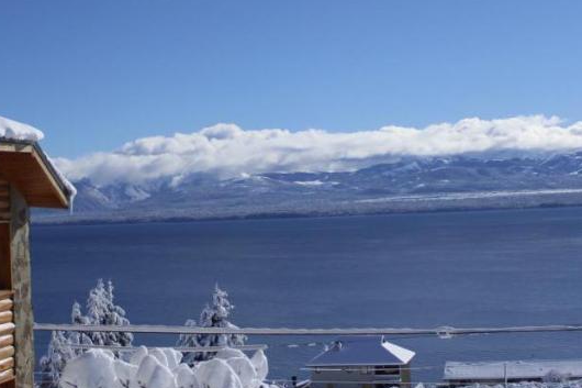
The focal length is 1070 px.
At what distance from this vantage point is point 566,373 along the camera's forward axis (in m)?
50.4

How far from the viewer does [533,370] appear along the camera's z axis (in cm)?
5239

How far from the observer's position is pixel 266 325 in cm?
7616

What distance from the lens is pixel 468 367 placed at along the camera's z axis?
53302 millimetres

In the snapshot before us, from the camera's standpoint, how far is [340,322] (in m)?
76.7

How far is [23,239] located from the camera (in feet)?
42.8

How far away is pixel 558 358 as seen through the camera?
6390 cm

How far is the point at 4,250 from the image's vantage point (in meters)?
12.8

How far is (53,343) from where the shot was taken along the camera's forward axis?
2307 cm
